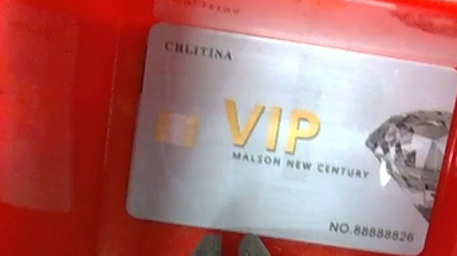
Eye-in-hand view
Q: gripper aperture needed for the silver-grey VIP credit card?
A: 2.1 inches
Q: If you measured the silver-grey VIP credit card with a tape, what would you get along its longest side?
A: 3.3 inches
